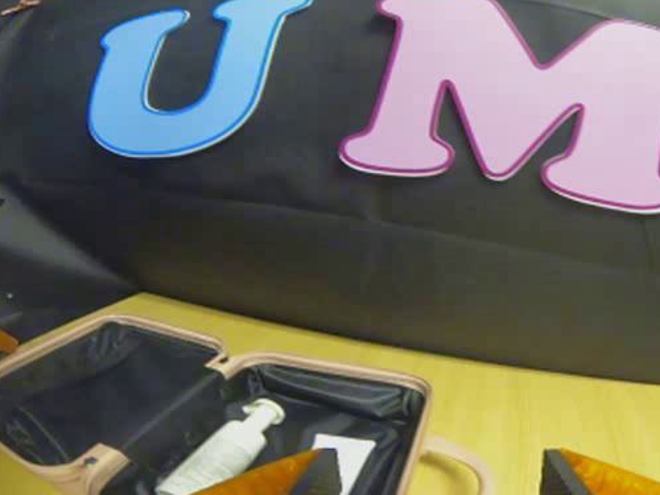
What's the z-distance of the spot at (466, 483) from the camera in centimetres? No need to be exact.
The spot at (466, 483) appears at a camera distance of 28 centimeters.
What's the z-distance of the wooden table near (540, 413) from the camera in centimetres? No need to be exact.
The wooden table near (540, 413) appears at a camera distance of 40 centimeters.
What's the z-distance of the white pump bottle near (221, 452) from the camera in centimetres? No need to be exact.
The white pump bottle near (221, 452) appears at a camera distance of 28 centimeters.
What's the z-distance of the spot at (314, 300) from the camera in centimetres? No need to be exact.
The spot at (314, 300) appears at a camera distance of 56 centimeters.
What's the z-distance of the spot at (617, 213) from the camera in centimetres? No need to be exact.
The spot at (617, 213) appears at a camera distance of 37 centimeters.
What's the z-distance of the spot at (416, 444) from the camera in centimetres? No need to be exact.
The spot at (416, 444) appears at a camera distance of 29 centimeters.
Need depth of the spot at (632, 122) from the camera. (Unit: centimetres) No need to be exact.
As far as I can tell, the spot at (632, 122) is 33 centimeters from the camera.
